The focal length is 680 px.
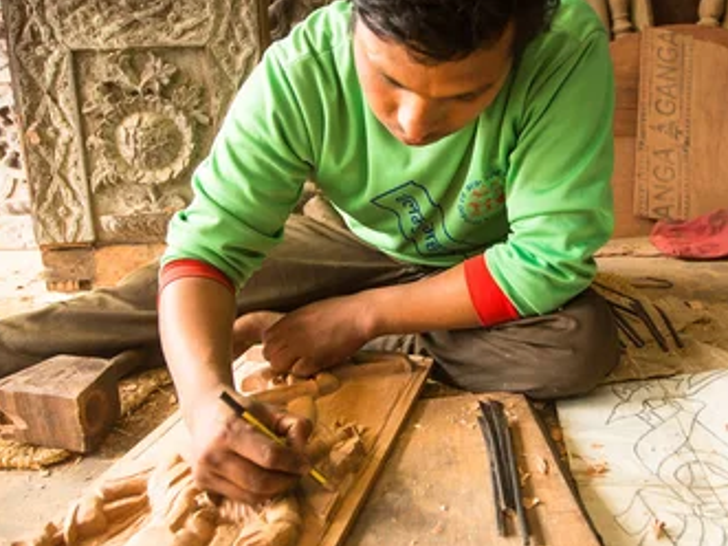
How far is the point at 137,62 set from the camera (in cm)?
298

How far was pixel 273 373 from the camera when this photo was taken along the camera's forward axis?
5.40 ft

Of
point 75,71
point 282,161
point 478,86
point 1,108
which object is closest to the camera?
point 478,86

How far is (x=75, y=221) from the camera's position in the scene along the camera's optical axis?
10.3ft

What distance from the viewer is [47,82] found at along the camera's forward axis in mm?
2998

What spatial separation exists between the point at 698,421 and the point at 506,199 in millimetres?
697

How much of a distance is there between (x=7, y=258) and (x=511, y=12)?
3453 mm

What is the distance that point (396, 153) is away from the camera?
1533 mm

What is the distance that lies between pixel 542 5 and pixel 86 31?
237 cm

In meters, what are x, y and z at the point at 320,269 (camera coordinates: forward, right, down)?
(1.93, -0.11, -0.01)

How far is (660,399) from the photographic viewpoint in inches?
63.3

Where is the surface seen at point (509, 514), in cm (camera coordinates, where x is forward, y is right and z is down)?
(120, 27, 44)

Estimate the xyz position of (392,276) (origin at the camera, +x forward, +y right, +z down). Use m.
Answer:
(1.92, 0.09, 0.01)

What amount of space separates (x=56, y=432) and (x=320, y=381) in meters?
0.63

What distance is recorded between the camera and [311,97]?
148 centimetres

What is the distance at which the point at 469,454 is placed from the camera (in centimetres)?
138

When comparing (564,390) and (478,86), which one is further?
(564,390)

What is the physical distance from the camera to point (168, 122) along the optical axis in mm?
3010

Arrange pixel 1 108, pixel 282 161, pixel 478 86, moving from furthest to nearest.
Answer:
1. pixel 1 108
2. pixel 282 161
3. pixel 478 86

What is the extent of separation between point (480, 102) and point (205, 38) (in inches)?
81.1

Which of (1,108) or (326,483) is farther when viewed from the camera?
(1,108)

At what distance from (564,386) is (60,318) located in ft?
4.22

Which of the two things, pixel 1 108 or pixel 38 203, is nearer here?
pixel 38 203
